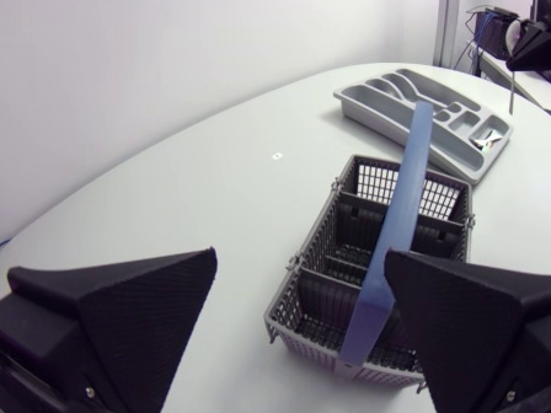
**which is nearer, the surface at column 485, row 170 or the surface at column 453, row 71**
the surface at column 485, row 170

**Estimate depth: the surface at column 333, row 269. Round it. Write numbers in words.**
thirty-one centimetres

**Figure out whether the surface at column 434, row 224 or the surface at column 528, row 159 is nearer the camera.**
the surface at column 434, row 224

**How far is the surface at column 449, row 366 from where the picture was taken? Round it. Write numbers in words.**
six centimetres

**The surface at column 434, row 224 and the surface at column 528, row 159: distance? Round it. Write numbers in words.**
forty-four centimetres

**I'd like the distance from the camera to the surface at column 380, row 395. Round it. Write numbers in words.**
twenty-three centimetres

